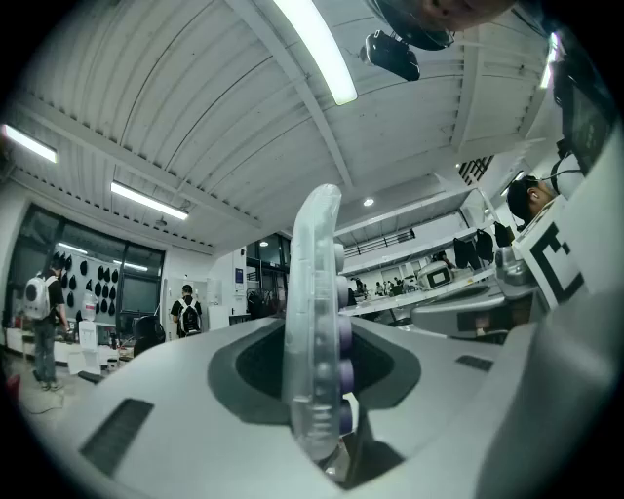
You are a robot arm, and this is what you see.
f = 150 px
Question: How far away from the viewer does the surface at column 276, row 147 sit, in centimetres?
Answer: 154.8 centimetres

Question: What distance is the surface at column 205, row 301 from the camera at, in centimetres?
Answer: 273.1 centimetres

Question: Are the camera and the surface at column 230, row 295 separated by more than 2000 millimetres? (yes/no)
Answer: yes

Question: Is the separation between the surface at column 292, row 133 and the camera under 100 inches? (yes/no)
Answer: yes

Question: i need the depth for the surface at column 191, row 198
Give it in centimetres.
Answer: 168.5 centimetres

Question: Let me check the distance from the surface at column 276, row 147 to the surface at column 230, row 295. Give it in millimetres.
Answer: 3815 millimetres

